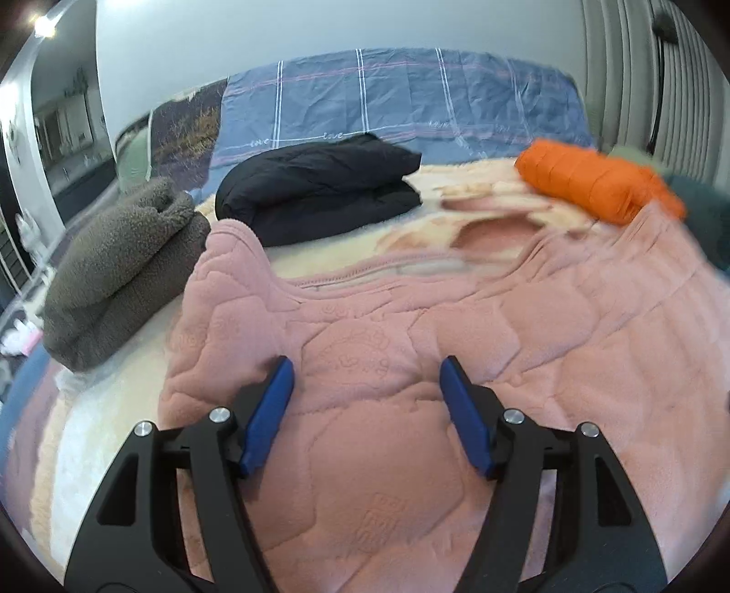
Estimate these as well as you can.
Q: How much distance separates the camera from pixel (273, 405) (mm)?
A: About 88 mm.
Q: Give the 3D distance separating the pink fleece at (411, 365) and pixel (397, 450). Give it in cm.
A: About 4.1 cm.
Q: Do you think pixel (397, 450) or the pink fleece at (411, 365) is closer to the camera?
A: Pixel (397, 450).
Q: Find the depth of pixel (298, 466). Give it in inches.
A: About 3.2 in.
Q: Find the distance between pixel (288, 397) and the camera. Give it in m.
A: About 0.102 m.
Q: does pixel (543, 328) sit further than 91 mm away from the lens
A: Yep.
